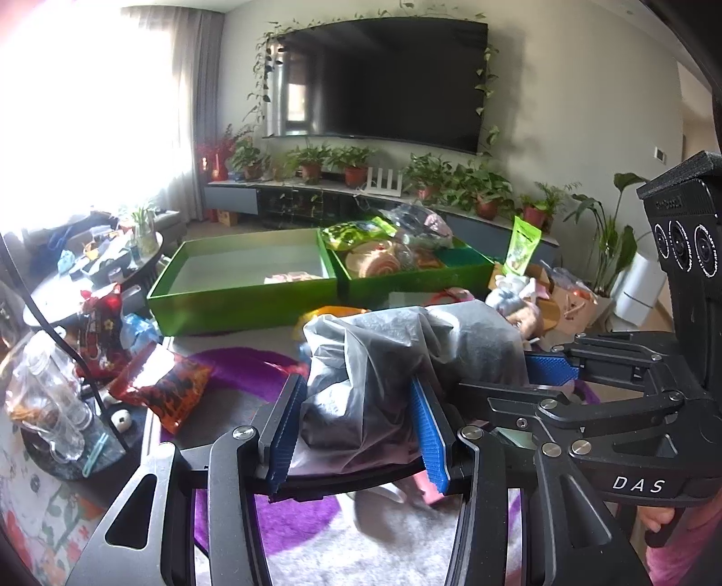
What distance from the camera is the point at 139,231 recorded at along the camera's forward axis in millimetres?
766

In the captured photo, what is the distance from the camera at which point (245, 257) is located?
1.639 feet

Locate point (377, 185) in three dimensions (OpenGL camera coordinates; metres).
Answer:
(0.121, 0.787, -1.656)

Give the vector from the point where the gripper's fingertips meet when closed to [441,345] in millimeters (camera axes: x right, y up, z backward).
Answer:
(40, 17, -1)

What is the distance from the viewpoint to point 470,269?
43.9cm

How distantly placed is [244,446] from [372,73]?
197.0cm

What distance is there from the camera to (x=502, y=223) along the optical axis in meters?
1.357

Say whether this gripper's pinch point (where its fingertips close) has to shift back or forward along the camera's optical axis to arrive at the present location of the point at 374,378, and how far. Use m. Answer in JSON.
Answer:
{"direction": "back", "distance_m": 0.023}

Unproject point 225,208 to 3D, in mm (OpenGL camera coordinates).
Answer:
(-1164, 869, -2118)

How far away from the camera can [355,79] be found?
4.472 feet

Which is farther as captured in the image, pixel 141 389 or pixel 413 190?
pixel 413 190

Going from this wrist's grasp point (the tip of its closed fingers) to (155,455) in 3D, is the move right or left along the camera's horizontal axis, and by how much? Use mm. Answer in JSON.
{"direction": "left", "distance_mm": 60}

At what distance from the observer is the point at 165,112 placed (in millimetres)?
1546

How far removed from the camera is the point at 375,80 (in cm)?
132.4

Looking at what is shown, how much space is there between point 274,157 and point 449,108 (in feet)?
4.571

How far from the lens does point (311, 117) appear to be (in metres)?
1.640

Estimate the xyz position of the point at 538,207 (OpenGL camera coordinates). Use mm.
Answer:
(957, 538, -1195)

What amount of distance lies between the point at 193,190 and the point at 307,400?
2797 millimetres

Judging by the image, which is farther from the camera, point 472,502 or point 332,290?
point 332,290

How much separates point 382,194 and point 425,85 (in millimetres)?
772

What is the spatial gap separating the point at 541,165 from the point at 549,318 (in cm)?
120.1

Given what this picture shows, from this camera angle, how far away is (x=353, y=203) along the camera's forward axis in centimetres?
172.4

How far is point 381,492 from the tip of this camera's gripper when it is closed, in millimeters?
141

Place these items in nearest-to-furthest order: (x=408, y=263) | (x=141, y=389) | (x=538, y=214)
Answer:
(x=141, y=389) < (x=408, y=263) < (x=538, y=214)

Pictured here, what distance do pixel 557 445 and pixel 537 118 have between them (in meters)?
1.859

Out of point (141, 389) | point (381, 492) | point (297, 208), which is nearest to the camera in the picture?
point (381, 492)

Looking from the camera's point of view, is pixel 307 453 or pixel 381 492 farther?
pixel 381 492
